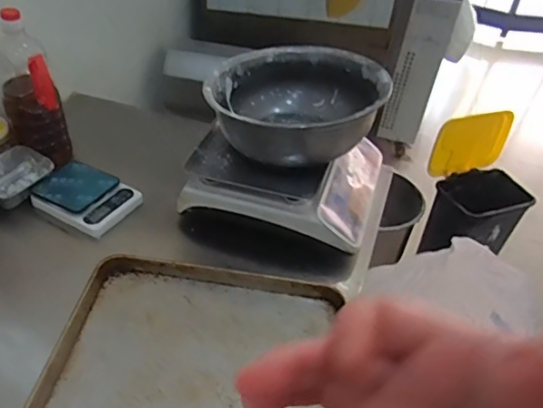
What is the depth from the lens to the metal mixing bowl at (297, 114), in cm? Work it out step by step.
Edges: (203, 91), (392, 91)
Real span across the view: about 34.2 cm
Span in the image = 392 - 203 = 189 px
Focal length: about 520 px
Depth = focal length * real span / span in the image = 520 * 34.2 / 189 = 94.1 cm
